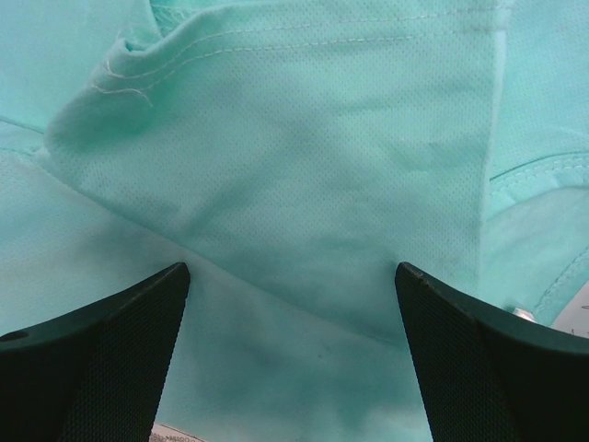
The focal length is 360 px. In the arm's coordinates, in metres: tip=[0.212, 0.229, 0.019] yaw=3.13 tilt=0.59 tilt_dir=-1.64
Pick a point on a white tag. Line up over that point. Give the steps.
White tag: at (571, 321)
Spot straight below the gripper: (291, 264)
Gap right in the image ~ 0.135 m
Gap up in the image ~ -0.032 m
Image right, in the arm's axes = (cos(yaw), sin(yaw)) = (cos(3.13), sin(3.13)) = (-1.000, 0.012)
Image up, in the arm's axes = (-sin(yaw), cos(yaw)) = (-0.012, -1.000)
Move = gap right * image right + gap up * image up = 0.135 * (-1.000, 0.012) + (-0.032) * (-0.012, -1.000) = (-0.135, 0.034) m
Target = tip + move = (0.212, 0.229) + (-0.135, 0.034) = (0.077, 0.263) m
Distance to move = sqrt((-0.135)**2 + 0.034**2) = 0.139 m
Lined up already (within 0.02 m)? 0.139 >= 0.02, so no
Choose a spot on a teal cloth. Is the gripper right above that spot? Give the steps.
Teal cloth: at (289, 147)
Spot straight below the gripper: (291, 264)
Gap right in the image ~ -0.001 m
Gap up in the image ~ 0.049 m
Image right, in the arm's axes = (cos(yaw), sin(yaw)) = (cos(3.13), sin(3.13)) = (-1.000, 0.012)
Image up, in the arm's axes = (-sin(yaw), cos(yaw)) = (-0.012, -1.000)
Move = gap right * image right + gap up * image up = -0.001 * (-1.000, 0.012) + 0.049 * (-0.012, -1.000) = (0.000, -0.049) m
Target = tip + move = (0.212, 0.229) + (0.000, -0.049) = (0.212, 0.180) m
Distance to move = sqrt(0.000**2 + (-0.049)**2) = 0.049 m
Lined up (within 0.02 m)? 0.049 >= 0.02, so no
